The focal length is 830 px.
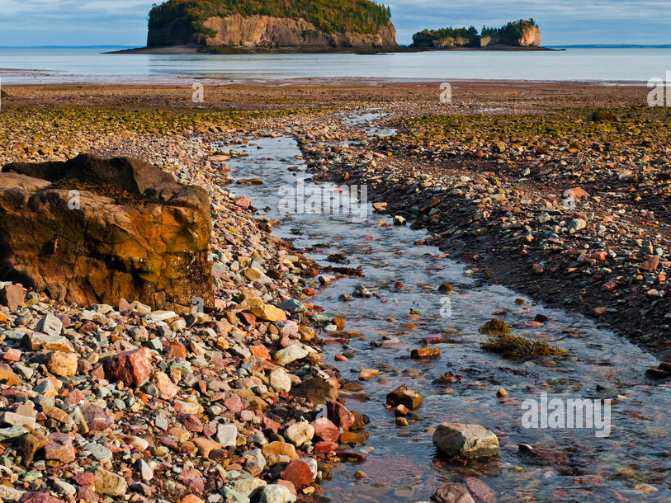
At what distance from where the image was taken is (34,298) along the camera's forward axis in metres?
9.90

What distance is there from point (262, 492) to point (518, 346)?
5.02m

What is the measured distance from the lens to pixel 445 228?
18.0 m

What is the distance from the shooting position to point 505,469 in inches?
305

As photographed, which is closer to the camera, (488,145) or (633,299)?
(633,299)

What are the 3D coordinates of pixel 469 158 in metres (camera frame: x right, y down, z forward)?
(4.34, -3.02, 26.90)

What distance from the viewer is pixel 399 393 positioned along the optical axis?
30.4 feet

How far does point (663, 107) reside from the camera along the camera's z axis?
152ft

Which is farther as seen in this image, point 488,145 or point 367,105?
point 367,105

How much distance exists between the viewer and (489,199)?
1857cm

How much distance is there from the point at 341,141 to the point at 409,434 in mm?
25879

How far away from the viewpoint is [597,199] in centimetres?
1963

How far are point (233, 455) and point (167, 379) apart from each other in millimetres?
1322

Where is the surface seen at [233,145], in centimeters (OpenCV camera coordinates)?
(-413, -428, 3329)

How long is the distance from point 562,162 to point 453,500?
1897 centimetres

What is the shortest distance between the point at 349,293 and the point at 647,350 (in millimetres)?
4761

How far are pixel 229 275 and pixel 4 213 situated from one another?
12.0 feet

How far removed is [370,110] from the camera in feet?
159

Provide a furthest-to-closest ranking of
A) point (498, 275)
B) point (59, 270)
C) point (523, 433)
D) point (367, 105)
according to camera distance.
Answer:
1. point (367, 105)
2. point (498, 275)
3. point (59, 270)
4. point (523, 433)

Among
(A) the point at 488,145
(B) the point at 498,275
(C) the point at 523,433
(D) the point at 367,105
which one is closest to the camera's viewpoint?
(C) the point at 523,433

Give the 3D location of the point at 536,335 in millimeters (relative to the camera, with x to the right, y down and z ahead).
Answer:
(2800, 1164, 11579)

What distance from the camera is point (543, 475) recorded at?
300 inches

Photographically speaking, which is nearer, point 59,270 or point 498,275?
point 59,270
